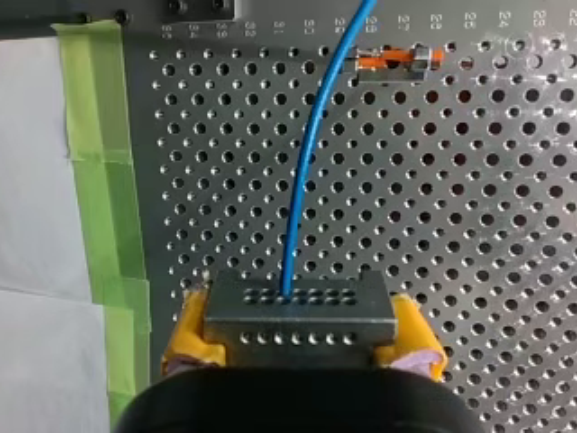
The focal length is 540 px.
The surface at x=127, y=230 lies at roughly forty-three centimetres from the camera.
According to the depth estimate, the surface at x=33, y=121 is forty-two centimetres from the camera.
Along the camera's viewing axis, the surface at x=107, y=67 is forty centimetres out.
